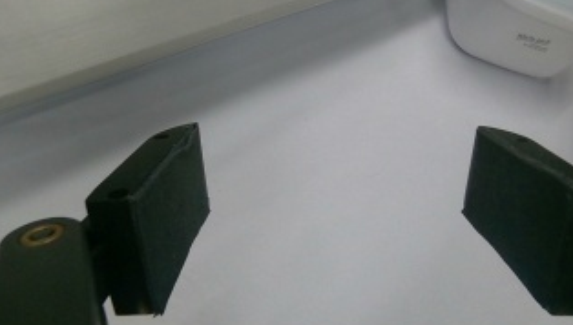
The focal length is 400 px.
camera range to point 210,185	20.8 cm
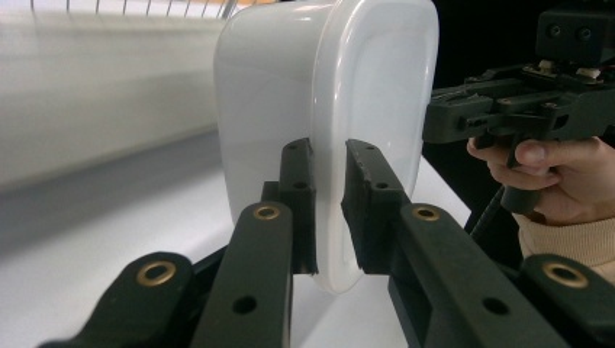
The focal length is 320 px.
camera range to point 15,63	23.6 cm
